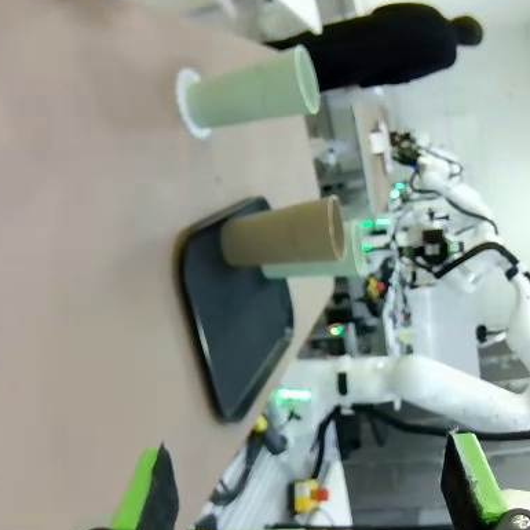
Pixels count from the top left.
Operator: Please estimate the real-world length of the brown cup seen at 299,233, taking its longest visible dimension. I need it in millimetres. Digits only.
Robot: 166
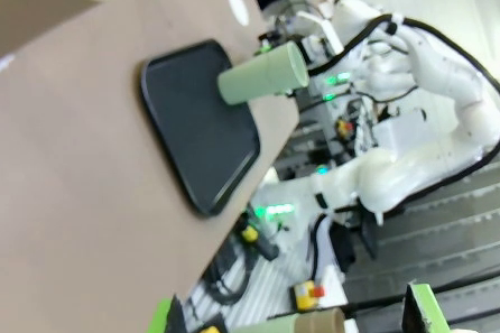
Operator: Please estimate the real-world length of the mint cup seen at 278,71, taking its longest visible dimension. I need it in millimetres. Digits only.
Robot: 175
